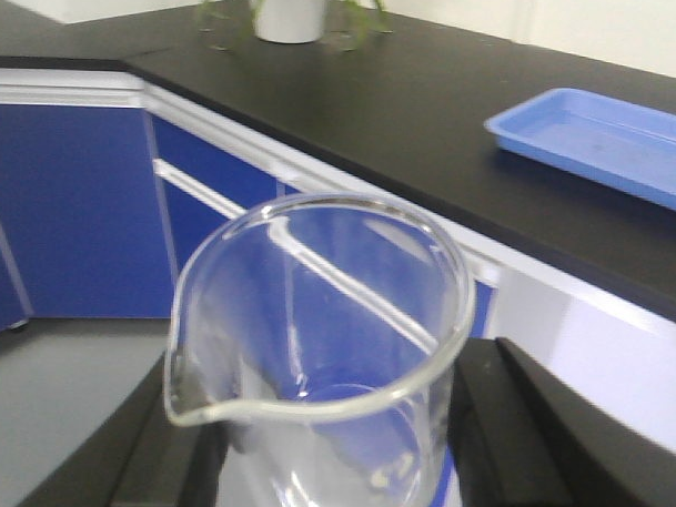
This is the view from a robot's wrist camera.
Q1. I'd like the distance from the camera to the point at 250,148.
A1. 36.0 in.

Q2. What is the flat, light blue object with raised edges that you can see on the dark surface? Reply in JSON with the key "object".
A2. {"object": "tray"}

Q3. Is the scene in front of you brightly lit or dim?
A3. Brightly lit

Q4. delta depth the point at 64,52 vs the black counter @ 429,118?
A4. 8.1 in.

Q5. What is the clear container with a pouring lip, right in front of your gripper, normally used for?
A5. Holding and pouring liquids

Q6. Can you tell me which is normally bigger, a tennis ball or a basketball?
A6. A basketball

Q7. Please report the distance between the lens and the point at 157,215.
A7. 49.9 in.

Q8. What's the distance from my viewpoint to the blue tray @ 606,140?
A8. 31.2 in.

